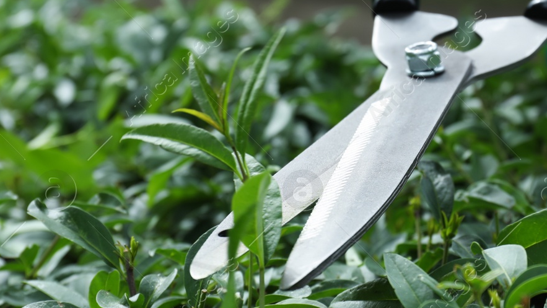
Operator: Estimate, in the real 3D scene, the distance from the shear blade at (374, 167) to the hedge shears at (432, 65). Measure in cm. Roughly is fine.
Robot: 12 centimetres
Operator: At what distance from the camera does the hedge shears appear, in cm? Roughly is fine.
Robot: 69 centimetres
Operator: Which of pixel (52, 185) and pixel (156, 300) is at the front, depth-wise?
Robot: pixel (156, 300)
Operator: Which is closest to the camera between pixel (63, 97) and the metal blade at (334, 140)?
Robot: the metal blade at (334, 140)
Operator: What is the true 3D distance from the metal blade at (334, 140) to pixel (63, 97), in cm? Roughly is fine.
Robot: 43 centimetres
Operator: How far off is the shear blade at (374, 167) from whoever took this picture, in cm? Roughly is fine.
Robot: 59 centimetres
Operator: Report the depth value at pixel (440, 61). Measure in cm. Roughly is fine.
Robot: 69 centimetres
